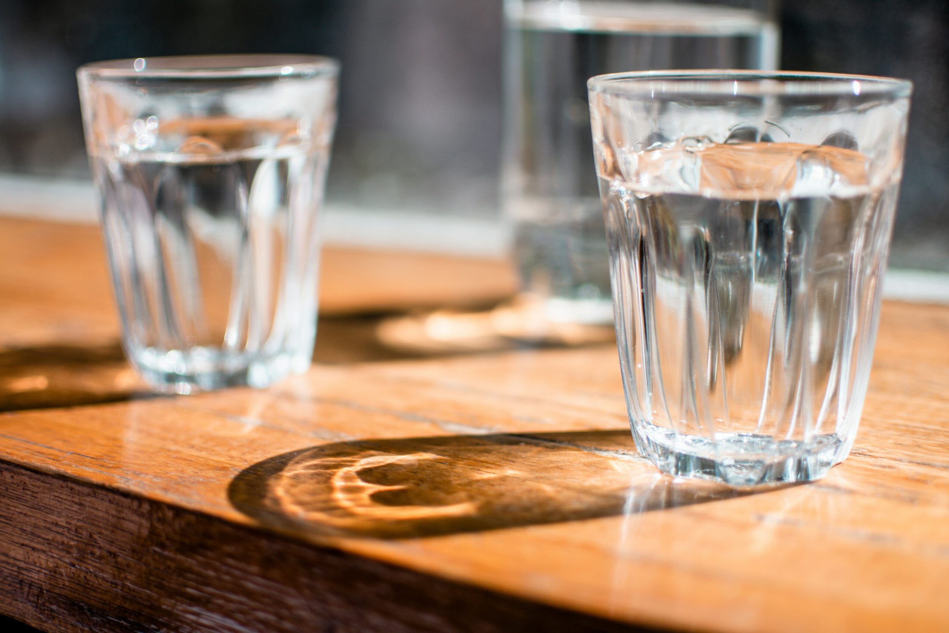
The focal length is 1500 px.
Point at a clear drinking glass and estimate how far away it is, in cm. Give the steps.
Pixel: (746, 261)
Edge pixels: (743, 483), (749, 73)
Size in pixels = sqrt((749 - 743)^2 + (483 - 73)^2) = 410 px
Actual size: about 9.6 cm
Depth = focal length * actual size / size in pixels = 1500 * 9.6 / 410 = 35.1 cm
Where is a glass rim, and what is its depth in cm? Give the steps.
Pixel: (749, 83)
Edge pixels: (587, 83), (911, 86)
Size in pixels = sqrt((911 - 587)^2 + (86 - 83)^2) = 324 px
Actual size: about 7.5 cm
Depth = focal length * actual size / size in pixels = 1500 * 7.5 / 324 = 34.7 cm
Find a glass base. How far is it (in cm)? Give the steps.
Pixel: (738, 457)
Edge pixels: (640, 449), (839, 460)
Size in pixels = sqrt((839 - 640)^2 + (460 - 449)^2) = 199 px
Actual size: about 4.7 cm
Depth = focal length * actual size / size in pixels = 1500 * 4.7 / 199 = 35.4 cm
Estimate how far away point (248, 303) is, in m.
0.448
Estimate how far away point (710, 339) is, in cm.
35.5
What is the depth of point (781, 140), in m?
0.346
